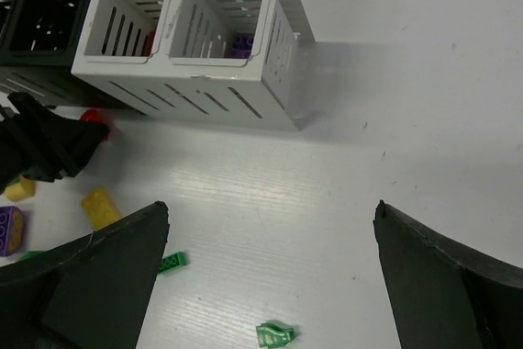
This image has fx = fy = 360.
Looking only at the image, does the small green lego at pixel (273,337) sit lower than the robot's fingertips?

yes

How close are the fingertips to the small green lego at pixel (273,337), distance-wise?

23.7 cm

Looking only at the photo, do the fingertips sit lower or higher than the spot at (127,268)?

higher

